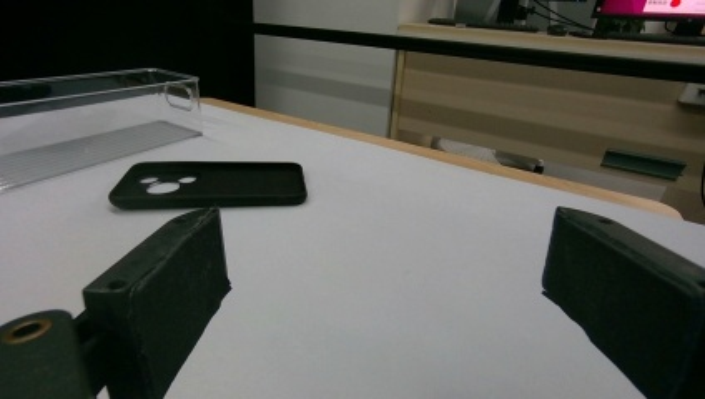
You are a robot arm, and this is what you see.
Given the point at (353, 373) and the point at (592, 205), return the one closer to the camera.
point at (353, 373)
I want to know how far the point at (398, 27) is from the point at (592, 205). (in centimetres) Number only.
124
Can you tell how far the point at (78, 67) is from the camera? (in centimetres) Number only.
114
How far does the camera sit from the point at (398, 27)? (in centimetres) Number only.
140
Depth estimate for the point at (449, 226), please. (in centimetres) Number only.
31
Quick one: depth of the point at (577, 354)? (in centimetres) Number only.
19
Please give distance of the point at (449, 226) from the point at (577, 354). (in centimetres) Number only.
13
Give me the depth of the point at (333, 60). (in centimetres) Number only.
160
